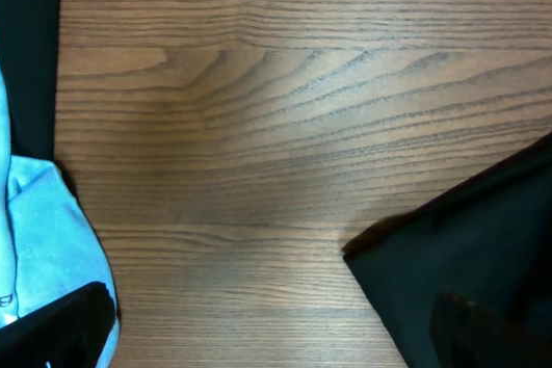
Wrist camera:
Is the dark fabric at (23, 14)'s pixel x-coordinate less than half the image width? Answer in JSON.
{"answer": "yes"}
Dragging the dark fabric at (23, 14) to the right in the image: toward the centre or away from the centre? Answer in JSON.
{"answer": "toward the centre"}
